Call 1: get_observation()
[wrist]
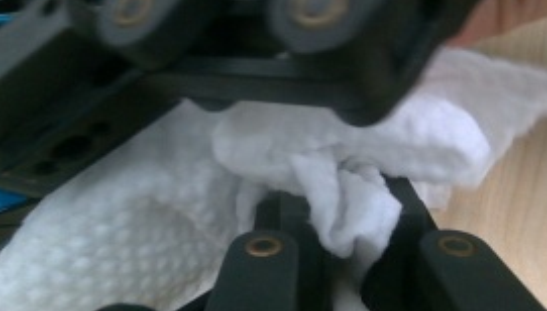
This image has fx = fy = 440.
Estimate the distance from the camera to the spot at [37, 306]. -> About 72 mm.
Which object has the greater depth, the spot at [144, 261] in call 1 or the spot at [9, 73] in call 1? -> The spot at [144, 261] in call 1.
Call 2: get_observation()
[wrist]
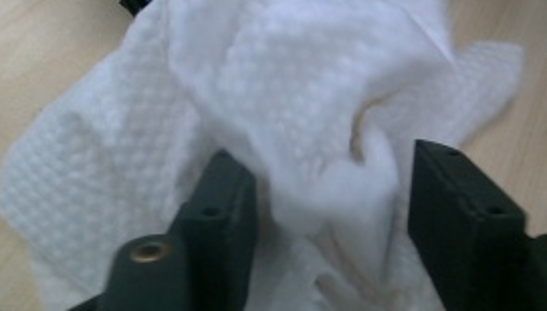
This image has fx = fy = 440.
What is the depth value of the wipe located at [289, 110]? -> About 83 mm.
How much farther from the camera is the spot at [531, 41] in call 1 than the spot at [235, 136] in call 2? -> 87 mm.
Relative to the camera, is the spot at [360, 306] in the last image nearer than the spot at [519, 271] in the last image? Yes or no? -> No.
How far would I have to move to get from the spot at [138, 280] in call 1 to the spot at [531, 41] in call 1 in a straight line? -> About 168 mm.
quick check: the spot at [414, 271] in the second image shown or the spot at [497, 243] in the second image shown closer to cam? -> The spot at [497, 243] in the second image shown.
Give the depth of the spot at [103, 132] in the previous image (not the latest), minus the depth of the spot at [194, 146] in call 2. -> -23 mm.
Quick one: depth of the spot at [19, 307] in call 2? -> About 101 mm.
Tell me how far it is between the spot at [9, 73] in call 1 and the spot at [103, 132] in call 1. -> About 14 mm.
